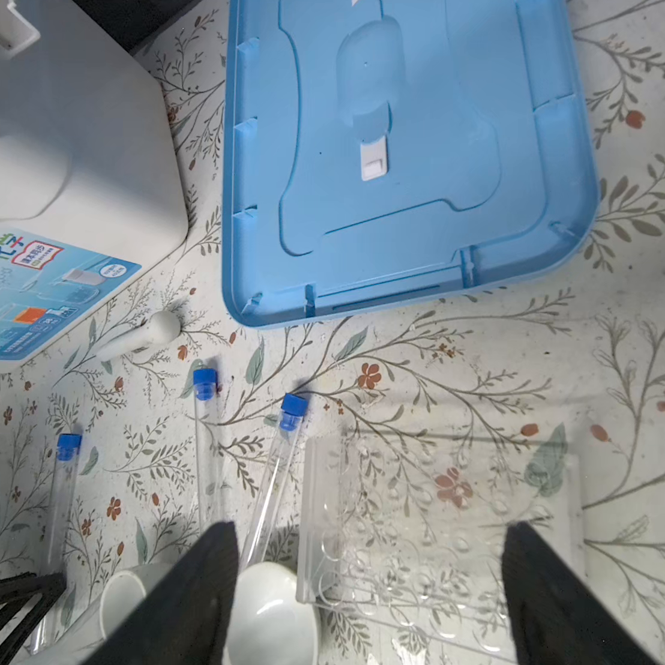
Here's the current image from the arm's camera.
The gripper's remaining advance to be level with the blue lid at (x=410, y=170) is 0.208 meters.
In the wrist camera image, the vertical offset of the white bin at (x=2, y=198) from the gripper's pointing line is 0.038 meters up.
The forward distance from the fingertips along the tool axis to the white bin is 0.181 meters.
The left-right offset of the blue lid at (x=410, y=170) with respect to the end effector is 0.028 meters right.
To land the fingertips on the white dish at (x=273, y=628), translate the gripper 0.054 meters left, 0.169 meters down and 0.071 meters forward.
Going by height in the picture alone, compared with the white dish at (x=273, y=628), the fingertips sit higher.
